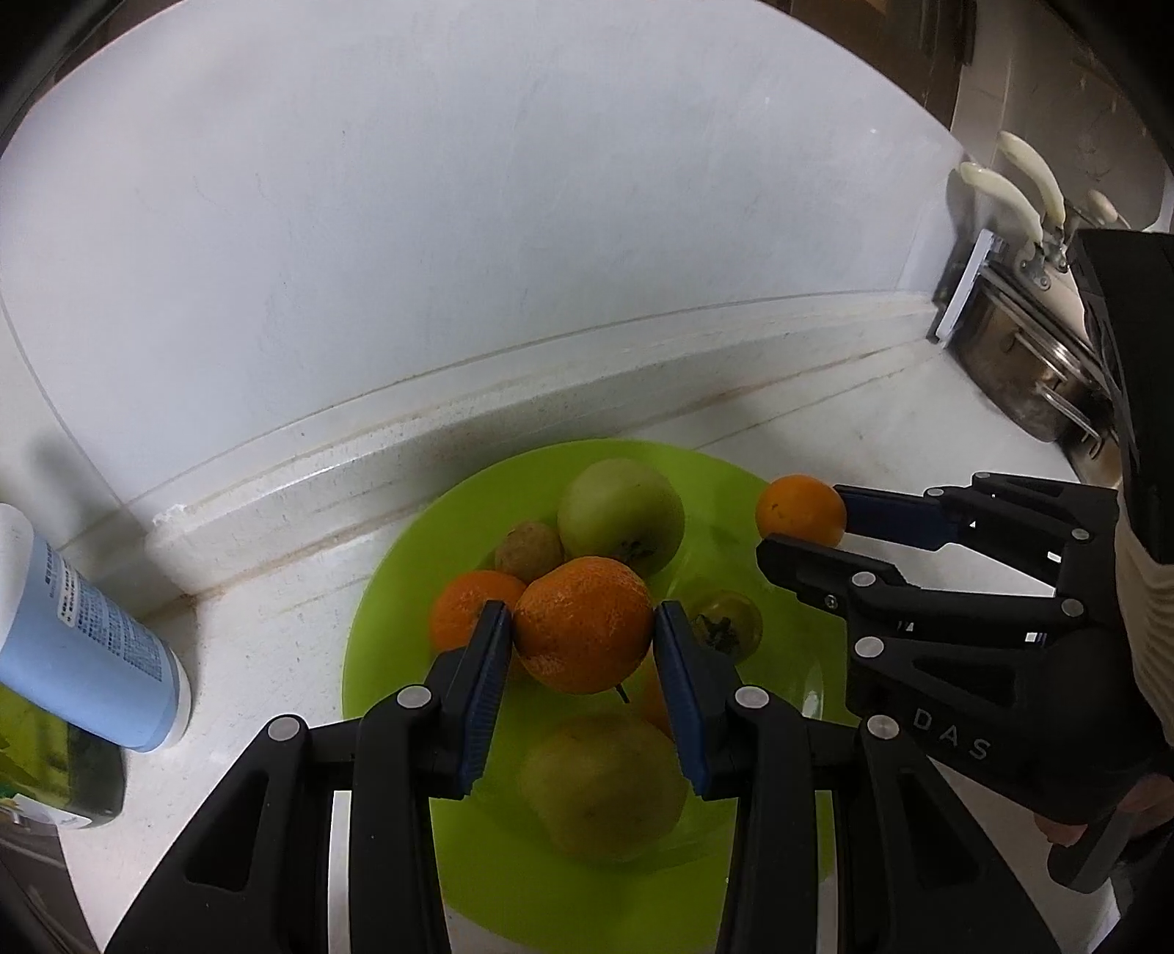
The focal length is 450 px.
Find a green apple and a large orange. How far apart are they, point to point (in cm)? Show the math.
Green apple: at (621, 508), depth ≈ 16.3 cm
Large orange: at (580, 621), depth ≈ 10.5 cm
Gap in the image plane ≈ 3.0 cm
Depth gap = 16.3 - 10.5 = 5.8 cm
Distance = √(gap in the image plane² + depth gap²) = √(3.0² + 5.8²) = 6.5 cm
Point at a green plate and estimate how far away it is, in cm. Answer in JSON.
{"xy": [503, 875], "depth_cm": 10.9}
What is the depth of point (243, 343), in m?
0.13
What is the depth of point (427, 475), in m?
0.21
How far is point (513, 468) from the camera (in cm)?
20.9
